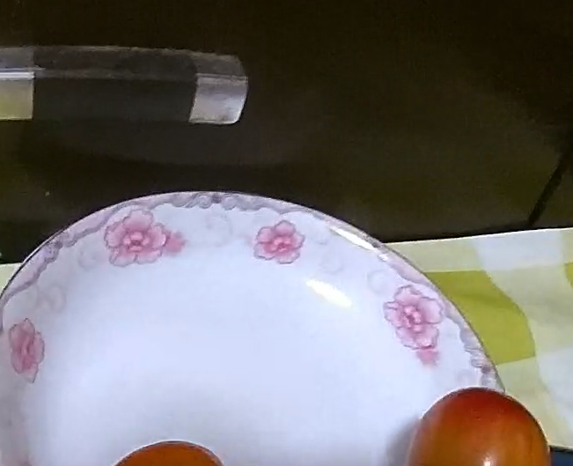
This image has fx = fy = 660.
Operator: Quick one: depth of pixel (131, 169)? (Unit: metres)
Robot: 0.258
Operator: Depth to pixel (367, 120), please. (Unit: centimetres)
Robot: 27.7
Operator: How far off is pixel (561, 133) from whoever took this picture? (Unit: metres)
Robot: 0.314
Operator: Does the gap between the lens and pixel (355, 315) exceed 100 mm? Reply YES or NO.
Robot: YES
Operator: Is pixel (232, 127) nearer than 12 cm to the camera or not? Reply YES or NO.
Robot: NO
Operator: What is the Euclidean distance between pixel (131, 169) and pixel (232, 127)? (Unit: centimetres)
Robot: 4.4
